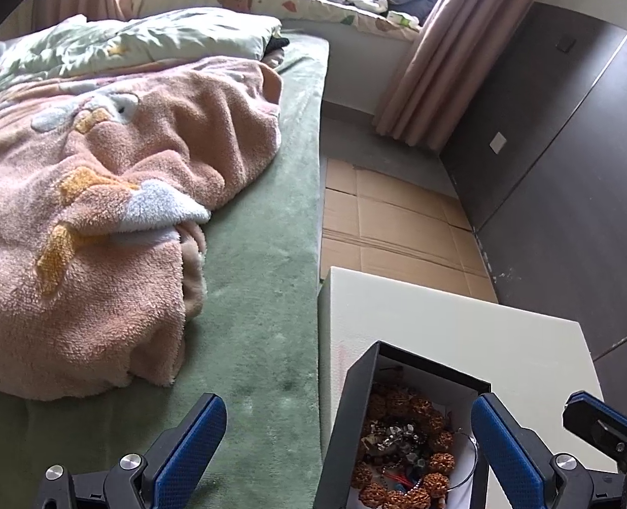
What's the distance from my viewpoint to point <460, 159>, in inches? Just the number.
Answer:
58.4
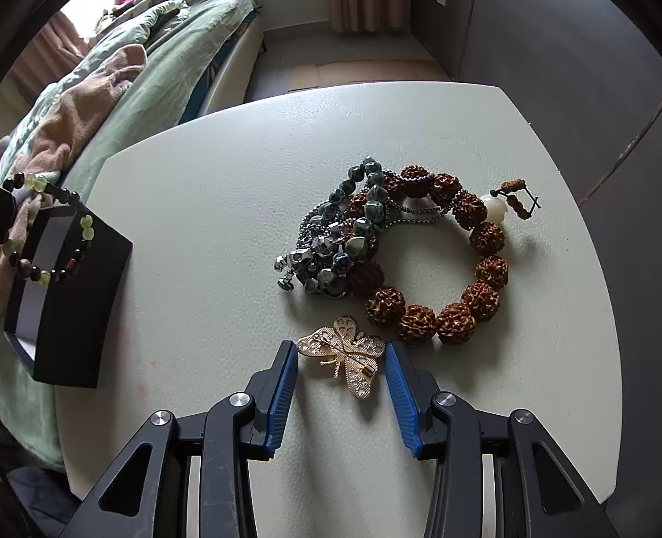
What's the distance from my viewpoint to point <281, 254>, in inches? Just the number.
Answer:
5.8
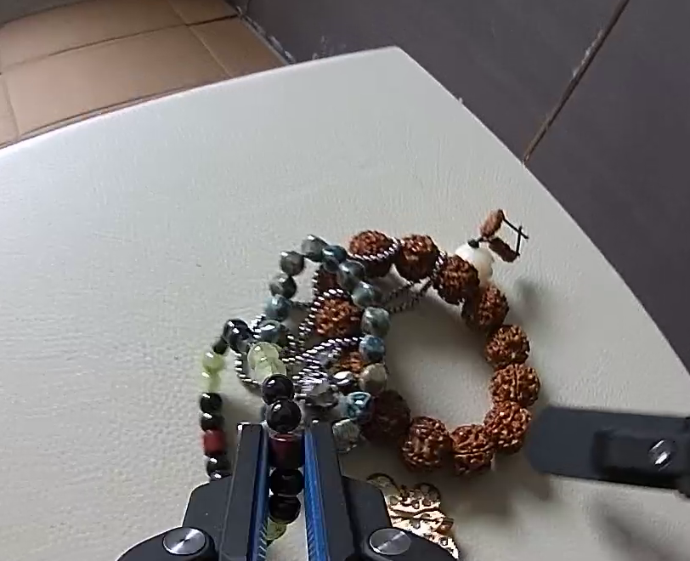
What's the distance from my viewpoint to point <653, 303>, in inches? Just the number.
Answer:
22.8
